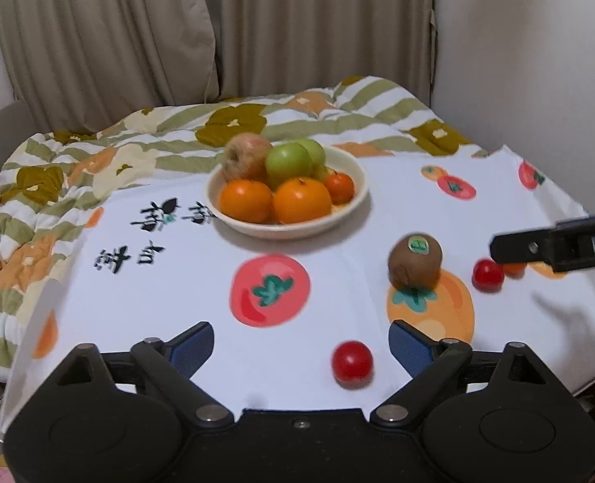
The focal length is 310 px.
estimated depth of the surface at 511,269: 10.6 in
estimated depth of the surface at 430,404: 2.5 in
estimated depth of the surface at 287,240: 13.1 in
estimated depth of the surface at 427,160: 18.2 in
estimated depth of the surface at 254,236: 12.6 in
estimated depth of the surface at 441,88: 49.0 in
